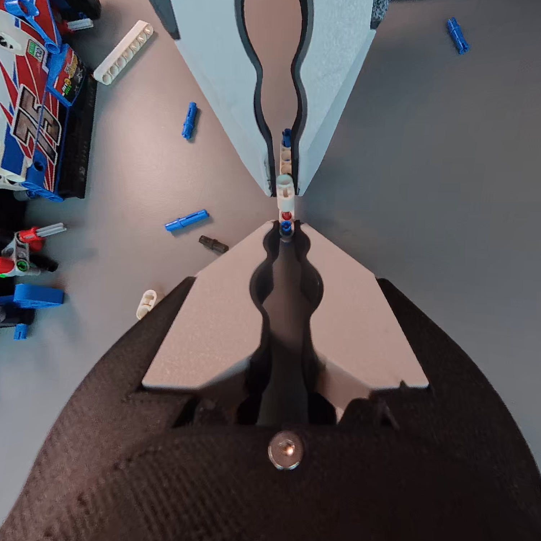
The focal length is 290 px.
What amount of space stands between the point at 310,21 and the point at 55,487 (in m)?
0.126

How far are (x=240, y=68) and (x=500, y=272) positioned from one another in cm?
14.4

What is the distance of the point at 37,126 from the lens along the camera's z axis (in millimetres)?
169

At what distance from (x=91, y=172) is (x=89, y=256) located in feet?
0.184

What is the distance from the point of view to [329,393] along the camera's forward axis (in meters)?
0.074

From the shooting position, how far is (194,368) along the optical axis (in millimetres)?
71

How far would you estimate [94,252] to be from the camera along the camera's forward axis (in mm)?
173

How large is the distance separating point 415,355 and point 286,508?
1.72 inches

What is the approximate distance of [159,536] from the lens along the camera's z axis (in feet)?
0.147

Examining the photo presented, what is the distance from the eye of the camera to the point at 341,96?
0.099 meters

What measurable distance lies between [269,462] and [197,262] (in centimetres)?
12.2

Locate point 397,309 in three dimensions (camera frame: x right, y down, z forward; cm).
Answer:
(3.7, 1.1, 8.3)

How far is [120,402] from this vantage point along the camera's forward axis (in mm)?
65

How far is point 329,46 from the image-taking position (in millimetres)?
88

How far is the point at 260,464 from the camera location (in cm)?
5.1

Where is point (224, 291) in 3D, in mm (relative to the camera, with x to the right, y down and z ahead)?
(-14, 6, 92)

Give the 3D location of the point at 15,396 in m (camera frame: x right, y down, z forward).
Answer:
(-0.129, 0.063, 0.161)

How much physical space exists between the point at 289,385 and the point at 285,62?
194 mm
